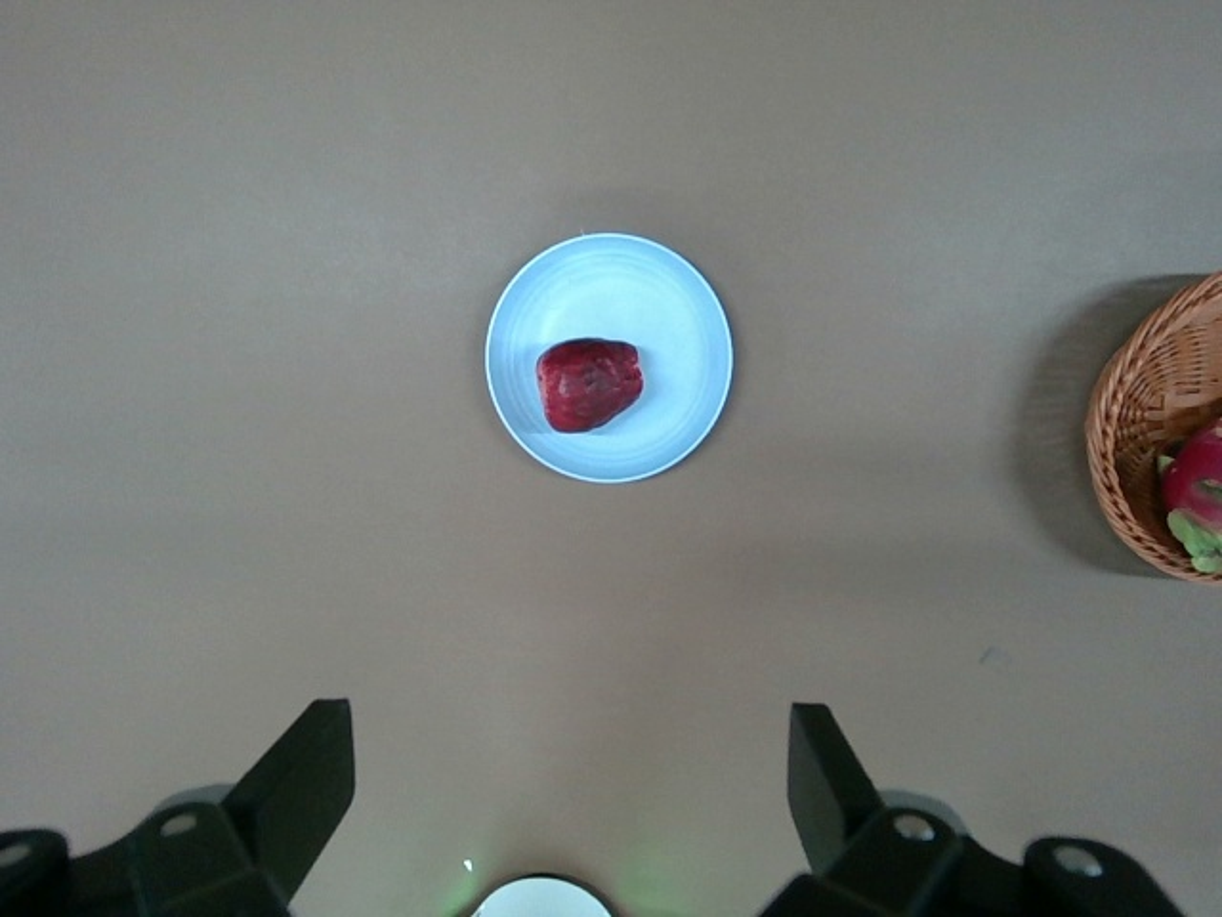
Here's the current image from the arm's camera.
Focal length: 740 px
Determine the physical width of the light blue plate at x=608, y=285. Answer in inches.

Just about 7.8 in.

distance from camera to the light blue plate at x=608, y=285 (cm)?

I'd estimate 59.9 cm.

